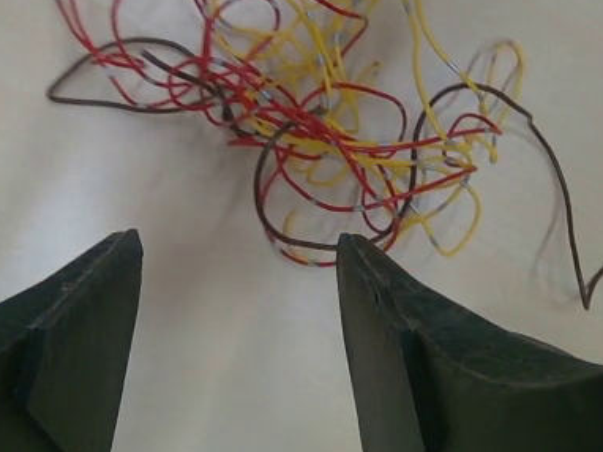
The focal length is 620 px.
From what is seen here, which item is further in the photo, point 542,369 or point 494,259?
point 494,259

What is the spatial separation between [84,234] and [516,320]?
162 mm

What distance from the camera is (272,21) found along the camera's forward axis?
210 mm

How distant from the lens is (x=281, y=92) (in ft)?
0.698

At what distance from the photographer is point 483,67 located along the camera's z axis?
0.748 feet

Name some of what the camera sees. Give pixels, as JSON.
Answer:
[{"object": "cables", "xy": [305, 113]}]

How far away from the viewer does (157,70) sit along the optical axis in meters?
0.203

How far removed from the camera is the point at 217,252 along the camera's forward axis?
0.215m

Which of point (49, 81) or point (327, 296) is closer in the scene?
point (49, 81)

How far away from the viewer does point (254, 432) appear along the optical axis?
0.740 feet

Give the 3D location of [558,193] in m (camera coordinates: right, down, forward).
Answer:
(0.097, -0.013, 0.240)

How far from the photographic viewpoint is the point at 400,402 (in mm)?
85

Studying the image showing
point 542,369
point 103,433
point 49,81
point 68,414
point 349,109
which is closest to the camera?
point 542,369

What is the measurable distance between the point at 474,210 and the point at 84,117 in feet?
0.471

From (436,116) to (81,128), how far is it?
126 mm

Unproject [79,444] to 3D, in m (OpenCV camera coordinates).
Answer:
(-0.036, 0.035, 0.100)

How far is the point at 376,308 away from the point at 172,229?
0.125 m

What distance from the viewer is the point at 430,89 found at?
22.4cm
